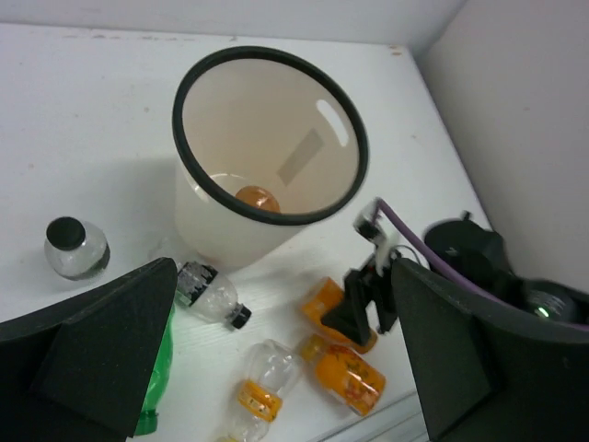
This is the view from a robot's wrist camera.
Query: When painting this scene from back to front, would the black cap at (66, 232) be painted after the orange bottle at (326, 295)?
Result: Yes.
Query: If a banner gradually covered the image from the top down, which of the black cap at (66, 232) or the green plastic bottle at (160, 375) would be hidden first?
Result: The black cap.
Query: For a person standing opposite the camera and facing it, which side of the orange bottle at (326, 295) is the green plastic bottle at (160, 375) on from their point of view, left or right?
Result: Right.
Query: To start with the leftmost of the two items in the image, which should the arm pick up, the orange bottle at (326, 295) or the black cap at (66, 232)?
Result: The black cap.
Query: With scissors working down from the picture's top, which of the orange bottle at (326, 295) or the green plastic bottle at (160, 375) do they reach first?
Result: The orange bottle.
Query: In Hebrew reading order, which of the green plastic bottle at (160, 375) or the black cap at (66, 232) would be read first?
Result: The green plastic bottle.
